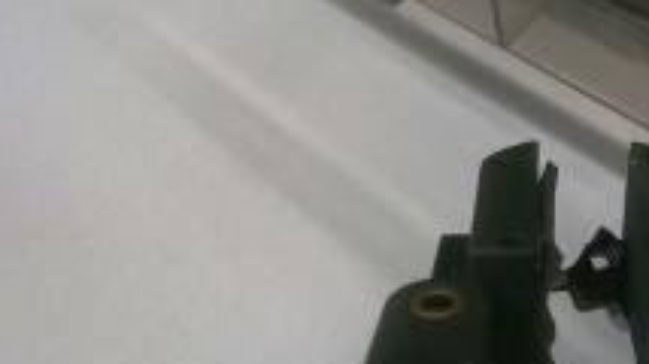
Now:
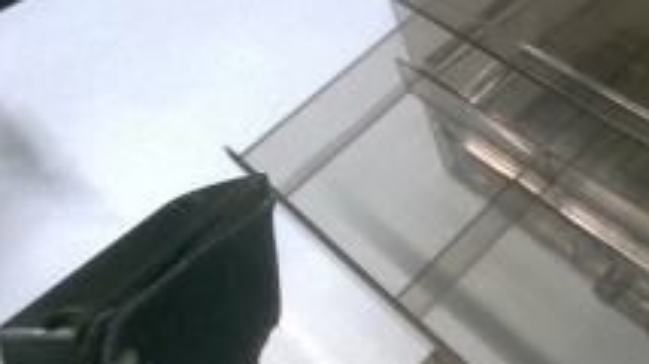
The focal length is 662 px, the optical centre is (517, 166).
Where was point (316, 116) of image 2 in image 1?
out of view
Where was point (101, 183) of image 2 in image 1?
out of view
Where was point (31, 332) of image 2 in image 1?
on the gripper
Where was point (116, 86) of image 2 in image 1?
out of view
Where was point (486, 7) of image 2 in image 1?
out of view
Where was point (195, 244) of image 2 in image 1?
on the gripper
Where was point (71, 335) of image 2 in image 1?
on the gripper
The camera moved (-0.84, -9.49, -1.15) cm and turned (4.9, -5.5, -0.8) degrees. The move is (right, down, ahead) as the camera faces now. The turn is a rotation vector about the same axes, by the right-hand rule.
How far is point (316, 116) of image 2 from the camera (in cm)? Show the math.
In image 1: out of view, so can't triangulate
Estimated depth ≈ 22.3 cm
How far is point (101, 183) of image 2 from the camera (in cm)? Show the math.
In image 1: out of view, so can't triangulate
Estimated depth ≈ 33.8 cm
